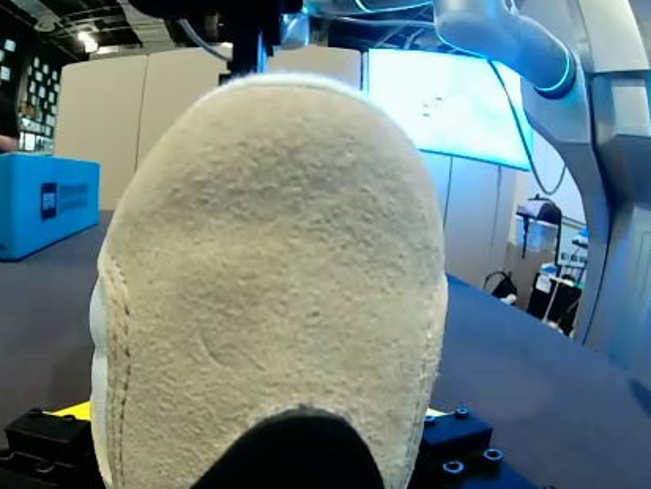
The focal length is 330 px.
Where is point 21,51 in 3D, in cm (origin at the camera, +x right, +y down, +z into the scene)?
(-455.4, -337.6, 296.5)

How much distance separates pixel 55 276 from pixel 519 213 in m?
3.201

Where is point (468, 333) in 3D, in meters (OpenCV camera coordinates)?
(0.139, 0.079, 0.288)

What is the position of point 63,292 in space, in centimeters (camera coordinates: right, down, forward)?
(-23.4, 4.1, 23.1)

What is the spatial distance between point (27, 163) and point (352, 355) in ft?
1.526

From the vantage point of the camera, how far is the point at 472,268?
2.585 metres

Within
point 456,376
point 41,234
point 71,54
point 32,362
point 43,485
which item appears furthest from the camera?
point 71,54

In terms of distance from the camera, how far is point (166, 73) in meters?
2.030

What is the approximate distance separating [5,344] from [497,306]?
499 millimetres

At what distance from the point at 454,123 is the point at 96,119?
2.519m

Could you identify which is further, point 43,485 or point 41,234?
point 41,234

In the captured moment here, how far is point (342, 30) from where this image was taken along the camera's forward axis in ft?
13.577

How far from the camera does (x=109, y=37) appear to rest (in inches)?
154.35

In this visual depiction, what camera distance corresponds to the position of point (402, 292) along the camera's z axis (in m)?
0.056

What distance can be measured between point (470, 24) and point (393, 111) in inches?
63.34

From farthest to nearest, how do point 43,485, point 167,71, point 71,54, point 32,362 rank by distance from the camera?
point 71,54, point 167,71, point 32,362, point 43,485

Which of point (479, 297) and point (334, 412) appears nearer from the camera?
point (334, 412)

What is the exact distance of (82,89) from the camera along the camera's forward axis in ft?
6.337

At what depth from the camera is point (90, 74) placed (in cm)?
192.4

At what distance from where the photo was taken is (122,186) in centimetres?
214.3

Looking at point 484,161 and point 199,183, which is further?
point 484,161

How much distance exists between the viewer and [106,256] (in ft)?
0.157

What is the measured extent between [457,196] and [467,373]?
2.498 metres
